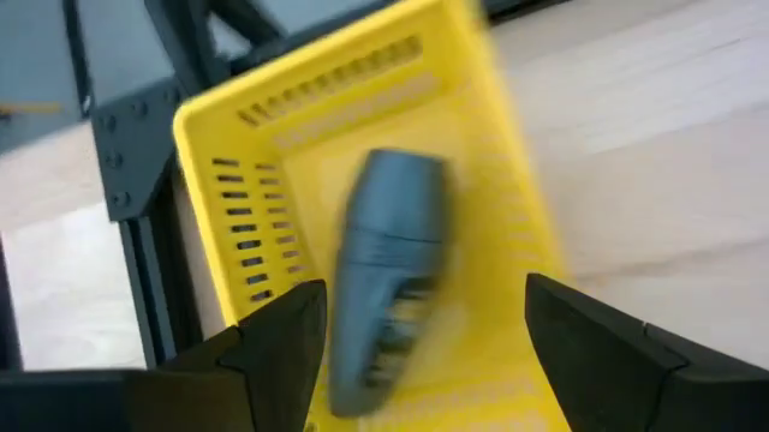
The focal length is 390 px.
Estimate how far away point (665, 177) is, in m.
0.159
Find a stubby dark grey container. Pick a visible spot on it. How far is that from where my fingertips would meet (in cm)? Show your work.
Where the fingertips would meet: at (423, 288), depth: about 11.0 cm
Stubby dark grey container: at (391, 252), depth: about 14.0 cm
Forward = object depth - fingertip depth = 14.0 - 11.0 = 3.0 cm
Right of the fingertips: about -0.9 cm
Down from the fingertips: about -0.7 cm
Total distance = sqrt(forward^2 + right^2 + down^2) = sqrt(3.0^2 + (-0.9)^2 + (-0.7)^2) = 3.2 cm
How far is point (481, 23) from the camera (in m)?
0.173
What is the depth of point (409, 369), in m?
0.183
